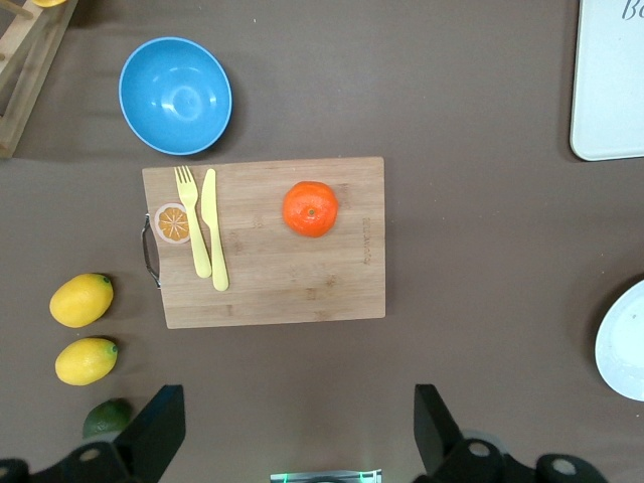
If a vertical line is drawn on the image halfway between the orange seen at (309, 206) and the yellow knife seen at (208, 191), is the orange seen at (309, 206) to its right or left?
right
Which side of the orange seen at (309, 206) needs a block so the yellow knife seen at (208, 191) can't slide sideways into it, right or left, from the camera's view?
left
